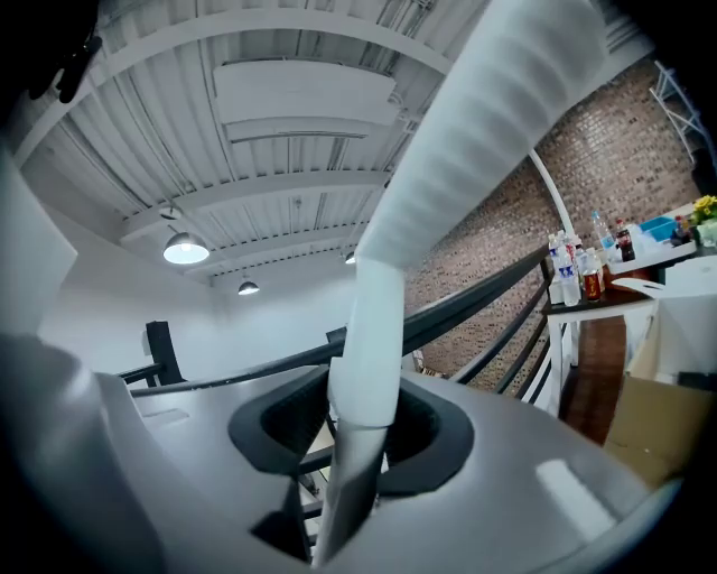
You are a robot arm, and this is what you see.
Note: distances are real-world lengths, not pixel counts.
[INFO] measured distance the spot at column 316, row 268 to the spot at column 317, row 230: 179 cm
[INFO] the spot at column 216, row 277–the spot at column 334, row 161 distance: 499 cm
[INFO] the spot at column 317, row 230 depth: 414 cm
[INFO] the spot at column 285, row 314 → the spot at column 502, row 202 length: 592 cm
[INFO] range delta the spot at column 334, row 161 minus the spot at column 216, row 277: -237 cm
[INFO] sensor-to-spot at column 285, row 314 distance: 507 cm
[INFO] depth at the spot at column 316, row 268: 569 cm
